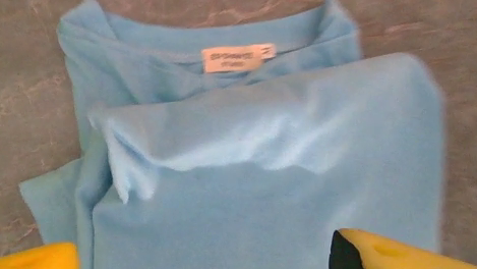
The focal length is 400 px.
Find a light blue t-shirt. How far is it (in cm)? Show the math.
Pixel: (236, 178)
Edge pixels: (52, 173), (441, 170)
Size in pixels = sqrt((441 - 52)^2 + (173 - 170)^2) = 389 px
Real size: about 23.4 cm
Distance = focal length * real size / size in pixels = 400 * 23.4 / 389 = 24.1 cm
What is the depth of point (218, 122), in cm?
20.5
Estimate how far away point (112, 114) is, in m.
0.194
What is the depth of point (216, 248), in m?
0.212
